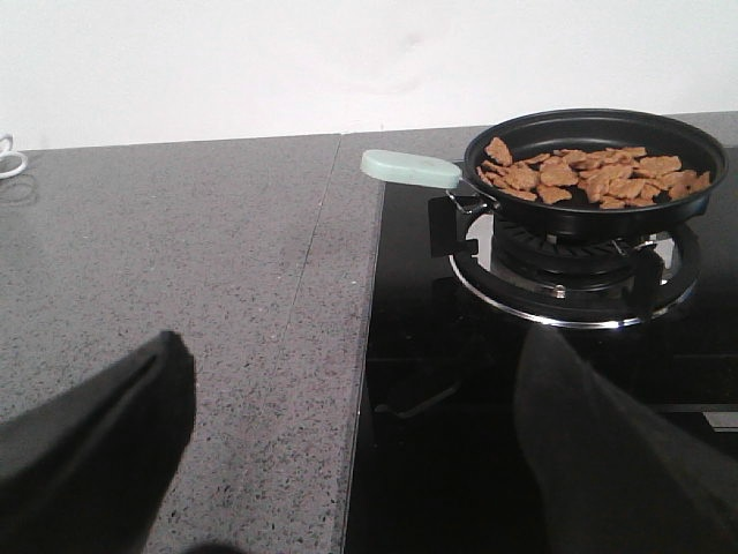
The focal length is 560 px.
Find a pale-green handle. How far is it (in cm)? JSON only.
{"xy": [388, 166], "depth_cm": 33.3}
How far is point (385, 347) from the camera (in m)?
0.37
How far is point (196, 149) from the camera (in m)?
0.69
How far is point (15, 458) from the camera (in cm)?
6.7
